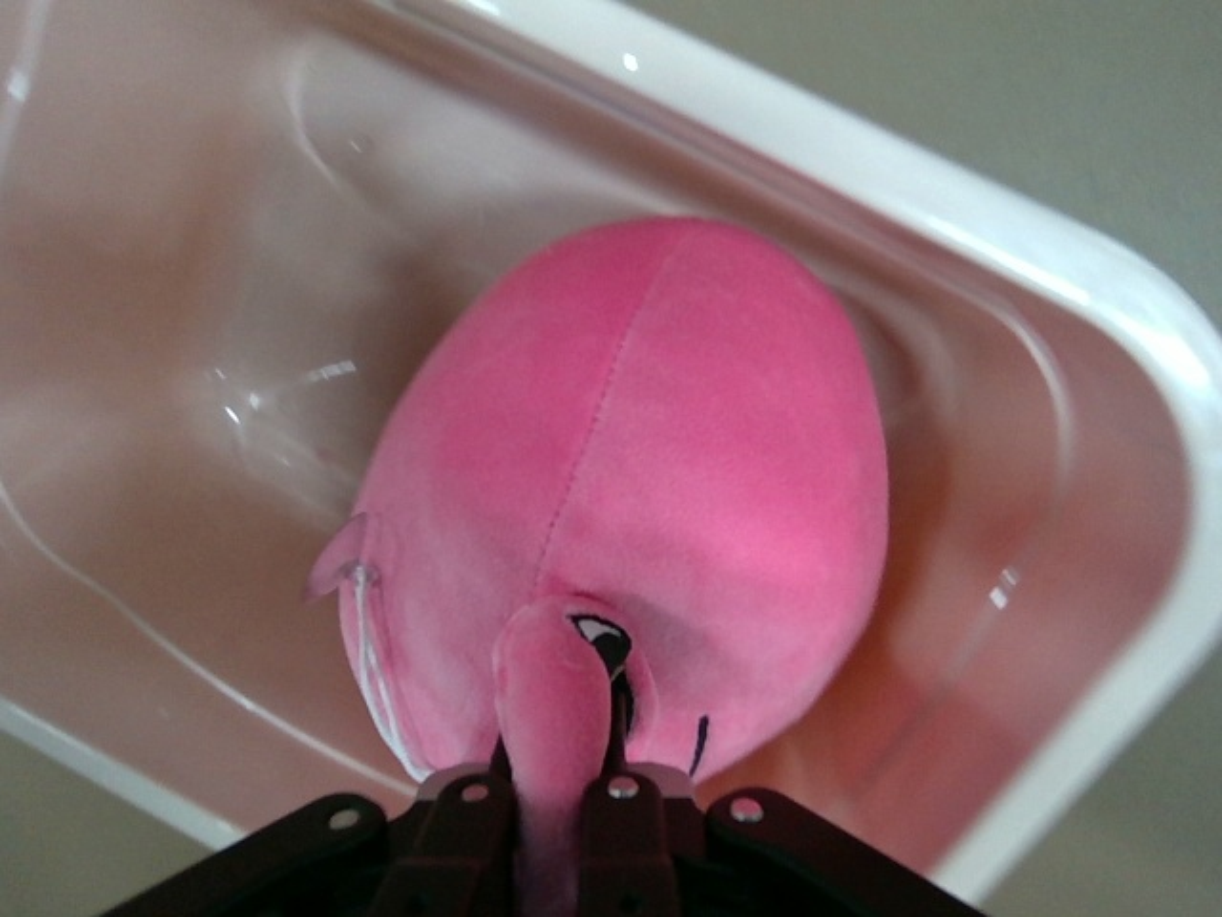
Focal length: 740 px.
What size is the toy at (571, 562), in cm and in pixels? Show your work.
Real span ≈ 15.4 cm
Opposite edges: (376, 723), (853, 330)
Apparent span = √((853 − 376)² + (723 − 330)²) = 618 px
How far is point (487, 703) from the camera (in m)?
0.152
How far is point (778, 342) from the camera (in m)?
0.183
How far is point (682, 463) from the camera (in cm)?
16.6
